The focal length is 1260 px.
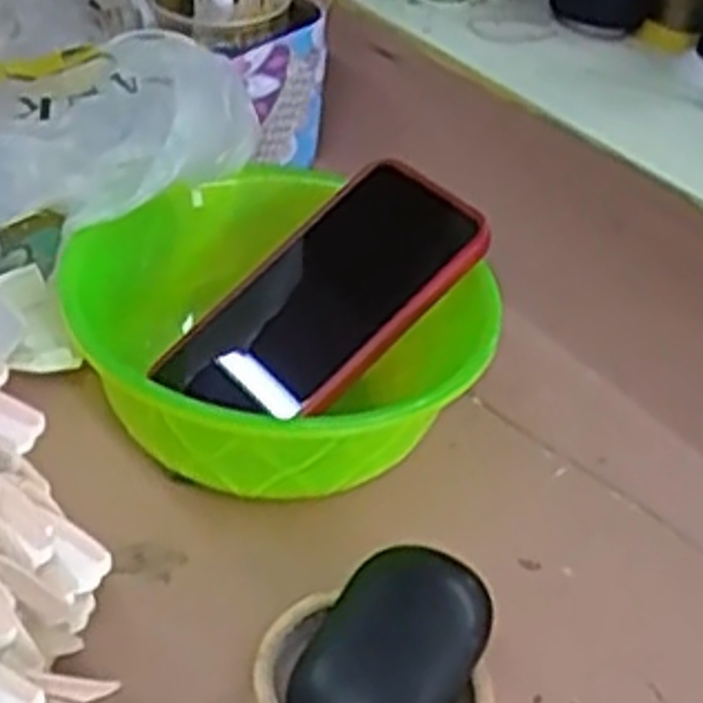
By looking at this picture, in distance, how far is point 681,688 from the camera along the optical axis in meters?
0.52

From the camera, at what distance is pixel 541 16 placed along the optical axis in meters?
0.79

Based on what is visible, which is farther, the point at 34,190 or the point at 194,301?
the point at 194,301

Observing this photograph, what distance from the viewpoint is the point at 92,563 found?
1.587 ft

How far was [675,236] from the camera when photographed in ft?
2.17

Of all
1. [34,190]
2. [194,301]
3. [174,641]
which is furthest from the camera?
[194,301]

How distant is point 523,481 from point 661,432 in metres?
0.08

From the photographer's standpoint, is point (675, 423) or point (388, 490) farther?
point (675, 423)

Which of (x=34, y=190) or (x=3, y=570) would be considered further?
(x=34, y=190)

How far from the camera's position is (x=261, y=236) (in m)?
0.64

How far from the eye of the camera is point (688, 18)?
2.538 ft

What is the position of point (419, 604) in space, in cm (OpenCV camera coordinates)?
(2.5, 9.5, 48.8)

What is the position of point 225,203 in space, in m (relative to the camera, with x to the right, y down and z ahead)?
(-0.063, -0.074, 0.622)

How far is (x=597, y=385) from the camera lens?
0.65m

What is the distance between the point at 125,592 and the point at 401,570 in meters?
0.11

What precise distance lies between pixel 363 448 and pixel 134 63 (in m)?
0.23

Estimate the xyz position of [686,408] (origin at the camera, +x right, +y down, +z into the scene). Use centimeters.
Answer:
(17.1, 2.8, 66.3)

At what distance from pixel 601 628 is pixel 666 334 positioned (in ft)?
0.63

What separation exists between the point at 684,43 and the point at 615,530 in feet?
1.11

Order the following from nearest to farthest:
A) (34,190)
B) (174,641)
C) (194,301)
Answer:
(174,641) < (34,190) < (194,301)

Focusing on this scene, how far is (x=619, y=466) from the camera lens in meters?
0.61

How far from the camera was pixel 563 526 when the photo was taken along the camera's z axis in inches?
22.50

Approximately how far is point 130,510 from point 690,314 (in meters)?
0.31
